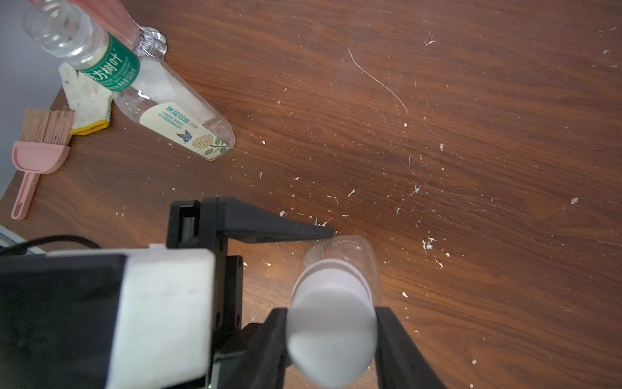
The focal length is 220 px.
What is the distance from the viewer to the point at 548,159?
294mm

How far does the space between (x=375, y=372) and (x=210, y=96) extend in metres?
0.47

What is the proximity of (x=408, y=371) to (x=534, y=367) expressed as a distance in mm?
320

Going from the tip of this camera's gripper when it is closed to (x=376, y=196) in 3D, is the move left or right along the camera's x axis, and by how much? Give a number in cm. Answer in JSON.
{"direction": "right", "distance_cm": 7.9}

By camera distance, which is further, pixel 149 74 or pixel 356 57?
pixel 356 57

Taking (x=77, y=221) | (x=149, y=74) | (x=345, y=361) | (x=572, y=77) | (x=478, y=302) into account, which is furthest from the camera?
(x=77, y=221)

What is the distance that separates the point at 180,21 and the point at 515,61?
598mm

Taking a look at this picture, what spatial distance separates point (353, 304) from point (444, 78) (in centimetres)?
37.0

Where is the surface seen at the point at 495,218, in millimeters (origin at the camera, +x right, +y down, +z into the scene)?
(228, 28, 287)

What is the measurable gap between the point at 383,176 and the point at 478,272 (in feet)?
0.54

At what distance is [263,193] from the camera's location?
333mm

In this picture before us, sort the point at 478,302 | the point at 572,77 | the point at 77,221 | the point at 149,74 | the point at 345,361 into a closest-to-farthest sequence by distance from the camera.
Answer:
the point at 345,361 → the point at 149,74 → the point at 478,302 → the point at 572,77 → the point at 77,221

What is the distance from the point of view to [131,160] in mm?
376

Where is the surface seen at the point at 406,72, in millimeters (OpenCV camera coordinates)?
(134, -183, 347)

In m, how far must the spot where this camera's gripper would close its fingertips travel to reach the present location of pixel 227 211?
0.09

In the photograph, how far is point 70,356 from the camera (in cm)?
4.9

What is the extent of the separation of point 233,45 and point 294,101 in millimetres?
169

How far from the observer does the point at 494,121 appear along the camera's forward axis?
1.029 ft

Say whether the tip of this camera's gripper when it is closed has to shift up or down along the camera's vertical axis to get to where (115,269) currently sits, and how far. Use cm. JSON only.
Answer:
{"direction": "up", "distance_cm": 3.3}

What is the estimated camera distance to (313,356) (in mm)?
87

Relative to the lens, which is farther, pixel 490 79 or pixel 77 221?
pixel 77 221

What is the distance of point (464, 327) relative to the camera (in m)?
0.27

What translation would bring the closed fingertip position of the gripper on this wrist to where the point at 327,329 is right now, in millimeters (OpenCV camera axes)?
(2, 0, -6)

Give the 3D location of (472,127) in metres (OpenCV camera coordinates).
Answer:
(0.219, -0.092, 0.315)

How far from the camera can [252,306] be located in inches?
11.87

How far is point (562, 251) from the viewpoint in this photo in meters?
0.27
